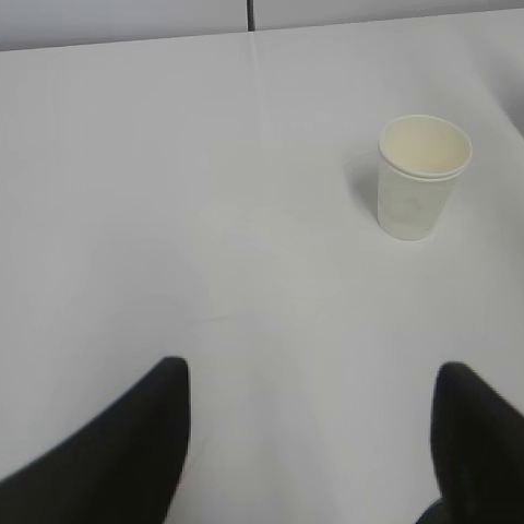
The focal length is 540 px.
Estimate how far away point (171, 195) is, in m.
0.494
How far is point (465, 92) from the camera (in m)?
0.608
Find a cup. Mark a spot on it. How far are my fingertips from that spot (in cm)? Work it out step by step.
Where the fingertips would meet: pixel (316, 385), depth ≈ 12.0 cm
Cup: pixel (424, 150), depth ≈ 44.0 cm
Ahead = object depth - fingertip depth = 44.0 - 12.0 = 32.0 cm
Right of the fingertips ≈ 9.4 cm
Down from the fingertips ≈ -10.9 cm
Total distance = √(ahead² + right² + down²) = √(32.0² + 9.4² + (-10.9)²) = 35.1 cm
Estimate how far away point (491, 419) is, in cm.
9.2
